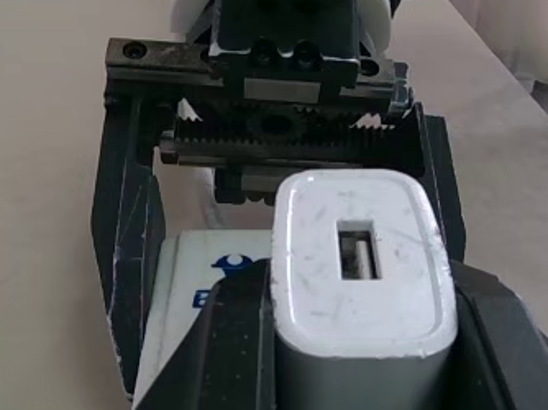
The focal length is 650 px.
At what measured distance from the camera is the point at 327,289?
7.7 centimetres

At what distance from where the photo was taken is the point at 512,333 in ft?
0.235

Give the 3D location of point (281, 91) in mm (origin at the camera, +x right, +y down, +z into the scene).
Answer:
(2, -26, 147)

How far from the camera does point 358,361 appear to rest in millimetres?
70

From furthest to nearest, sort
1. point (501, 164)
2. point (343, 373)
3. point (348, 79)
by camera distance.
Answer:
point (501, 164)
point (348, 79)
point (343, 373)

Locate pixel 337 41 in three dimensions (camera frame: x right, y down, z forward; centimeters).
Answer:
(1.4, -3.6, 14.3)

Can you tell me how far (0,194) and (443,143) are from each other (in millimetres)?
159

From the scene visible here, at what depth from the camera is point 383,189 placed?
0.303 ft

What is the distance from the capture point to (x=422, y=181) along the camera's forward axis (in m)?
0.148

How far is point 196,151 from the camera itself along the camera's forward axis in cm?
16.4

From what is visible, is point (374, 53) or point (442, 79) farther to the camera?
point (442, 79)

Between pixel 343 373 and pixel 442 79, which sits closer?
pixel 343 373

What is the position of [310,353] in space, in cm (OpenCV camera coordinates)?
(0.4, 1.6, 7.0)

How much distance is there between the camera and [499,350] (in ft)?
0.226

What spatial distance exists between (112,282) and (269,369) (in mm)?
75

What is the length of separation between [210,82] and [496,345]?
100 mm

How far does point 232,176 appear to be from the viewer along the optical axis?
0.172 metres

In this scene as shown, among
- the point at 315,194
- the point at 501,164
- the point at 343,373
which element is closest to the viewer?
the point at 343,373

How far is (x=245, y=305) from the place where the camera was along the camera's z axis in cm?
7.7

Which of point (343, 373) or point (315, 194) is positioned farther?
point (315, 194)

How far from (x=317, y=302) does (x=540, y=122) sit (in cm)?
21.0

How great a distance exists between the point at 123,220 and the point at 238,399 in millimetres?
84
